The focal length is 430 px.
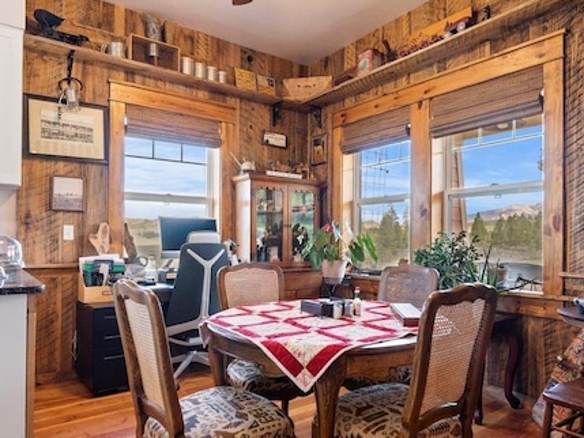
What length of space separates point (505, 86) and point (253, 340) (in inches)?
99.9

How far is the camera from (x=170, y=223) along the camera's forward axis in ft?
12.1

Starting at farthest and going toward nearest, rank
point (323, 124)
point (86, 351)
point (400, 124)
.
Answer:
point (323, 124)
point (400, 124)
point (86, 351)

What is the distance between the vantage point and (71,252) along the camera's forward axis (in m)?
3.46

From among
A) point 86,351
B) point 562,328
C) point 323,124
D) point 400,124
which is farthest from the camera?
point 323,124

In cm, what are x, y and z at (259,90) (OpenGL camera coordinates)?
(-32, 131, -448)

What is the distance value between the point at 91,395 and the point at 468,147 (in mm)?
3334

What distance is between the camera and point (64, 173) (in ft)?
11.4

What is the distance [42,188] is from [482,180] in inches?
132

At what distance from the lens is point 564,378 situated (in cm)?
217

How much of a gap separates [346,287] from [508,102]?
2.14 m

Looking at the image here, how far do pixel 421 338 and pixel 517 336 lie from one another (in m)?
1.79

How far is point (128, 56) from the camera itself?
3686 millimetres

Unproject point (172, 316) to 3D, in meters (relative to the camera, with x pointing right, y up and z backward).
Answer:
(-0.86, -0.71, -3.10)

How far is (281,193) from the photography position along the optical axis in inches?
167

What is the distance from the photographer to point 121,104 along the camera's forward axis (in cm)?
371

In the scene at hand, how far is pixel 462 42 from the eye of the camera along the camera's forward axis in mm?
3144

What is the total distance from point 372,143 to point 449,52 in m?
1.04

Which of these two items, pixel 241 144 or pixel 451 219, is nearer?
pixel 451 219

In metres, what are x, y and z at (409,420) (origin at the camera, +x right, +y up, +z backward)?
(0.37, -0.63, -1.28)

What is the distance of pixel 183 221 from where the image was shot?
148 inches

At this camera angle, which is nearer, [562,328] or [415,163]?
[562,328]

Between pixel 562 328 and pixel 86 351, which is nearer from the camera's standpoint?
pixel 562 328
